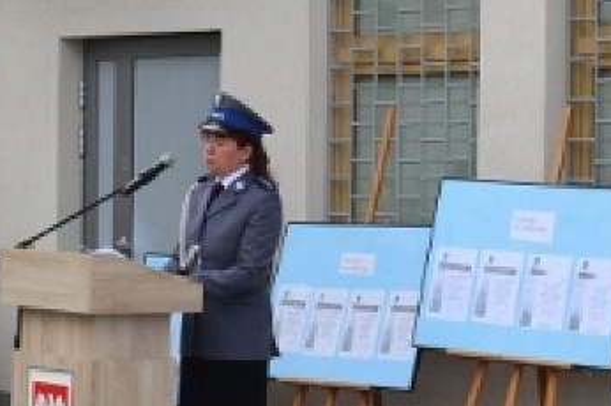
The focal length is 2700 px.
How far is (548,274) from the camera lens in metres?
11.3

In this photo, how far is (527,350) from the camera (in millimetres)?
11258

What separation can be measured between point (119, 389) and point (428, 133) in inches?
136

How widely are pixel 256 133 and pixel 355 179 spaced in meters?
3.12

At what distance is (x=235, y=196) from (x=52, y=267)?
2.45 feet

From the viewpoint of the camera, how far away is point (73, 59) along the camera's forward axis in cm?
1504

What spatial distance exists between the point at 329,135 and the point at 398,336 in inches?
62.3

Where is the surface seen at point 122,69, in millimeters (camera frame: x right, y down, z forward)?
(-1001, -730, 14768)

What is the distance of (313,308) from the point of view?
40.7ft

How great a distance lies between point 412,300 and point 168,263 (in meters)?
1.11

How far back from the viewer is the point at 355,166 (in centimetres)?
1325

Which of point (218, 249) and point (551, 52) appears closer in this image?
point (218, 249)

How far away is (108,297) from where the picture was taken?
381 inches

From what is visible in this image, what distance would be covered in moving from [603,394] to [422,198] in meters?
1.66

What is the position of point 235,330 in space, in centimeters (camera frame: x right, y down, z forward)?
(-26, 48, 1007)

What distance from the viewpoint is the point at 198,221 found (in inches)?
401

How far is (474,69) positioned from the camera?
12.6 metres

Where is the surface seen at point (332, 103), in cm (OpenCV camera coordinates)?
(13, -49, 1331)

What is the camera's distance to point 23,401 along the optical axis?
10.1 metres

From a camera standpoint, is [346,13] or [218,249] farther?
[346,13]
